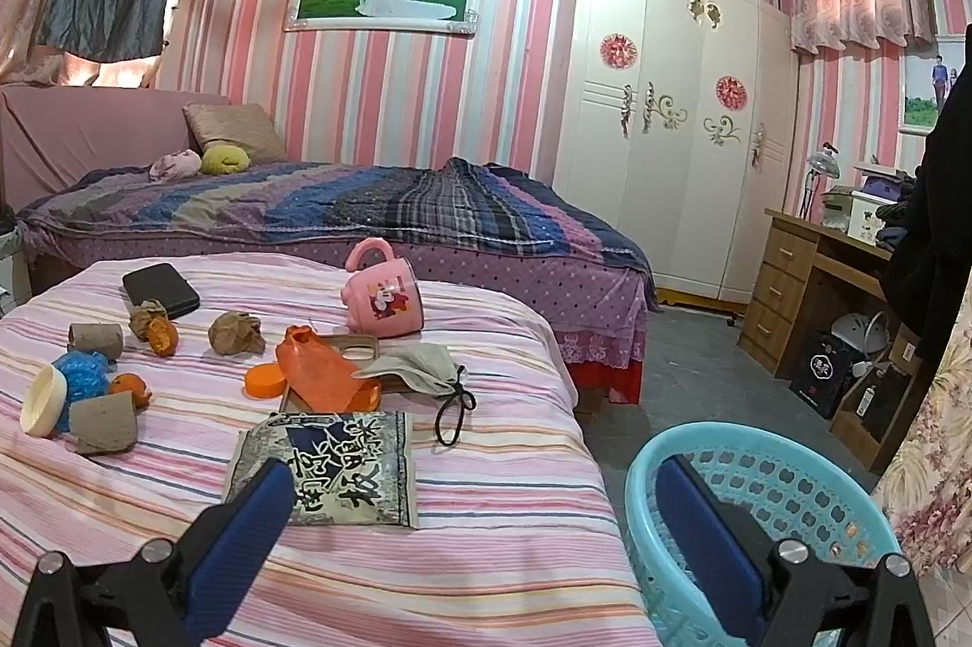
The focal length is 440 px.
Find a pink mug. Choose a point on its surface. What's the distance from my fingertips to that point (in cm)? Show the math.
Where the fingertips would meet: at (476, 450), depth: about 12.9 cm
Pink mug: at (382, 294), depth: about 42.2 cm
Forward = object depth - fingertip depth = 42.2 - 12.9 = 29.3 cm
Right of the fingertips: about -8.9 cm
Down from the fingertips: about -7.0 cm
Distance = sqrt(forward^2 + right^2 + down^2) = sqrt(29.3^2 + (-8.9)^2 + (-7.0)^2) = 31.4 cm
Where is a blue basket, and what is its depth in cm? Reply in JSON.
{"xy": [802, 497], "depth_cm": 30.5}
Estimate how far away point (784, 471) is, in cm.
32.2
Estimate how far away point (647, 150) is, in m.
2.198
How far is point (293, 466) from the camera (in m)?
0.240
